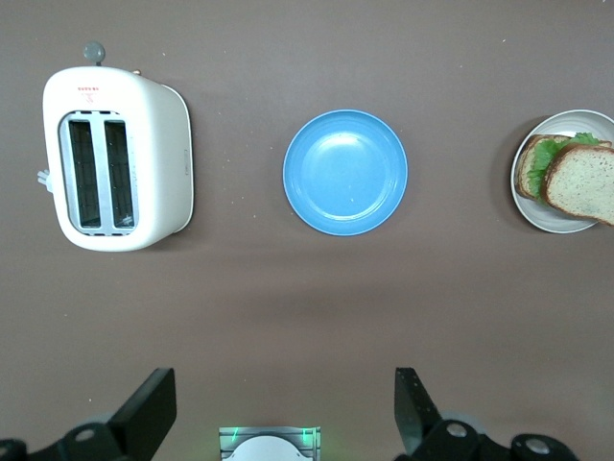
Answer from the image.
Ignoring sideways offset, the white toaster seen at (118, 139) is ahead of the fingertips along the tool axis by 31.2 cm.
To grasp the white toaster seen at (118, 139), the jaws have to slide left.
